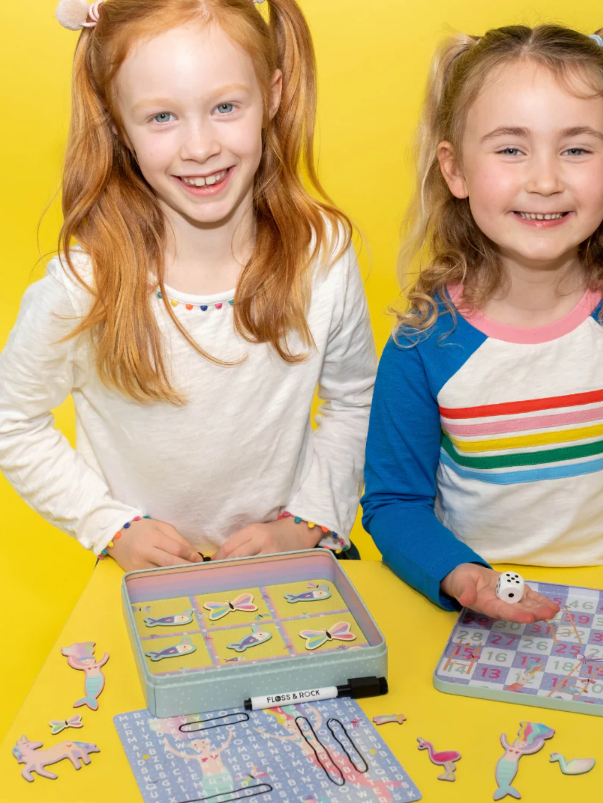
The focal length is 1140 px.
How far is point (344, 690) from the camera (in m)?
1.014
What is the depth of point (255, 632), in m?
1.095
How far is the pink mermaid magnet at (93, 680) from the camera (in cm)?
107.0
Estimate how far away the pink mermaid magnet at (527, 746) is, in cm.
95.0
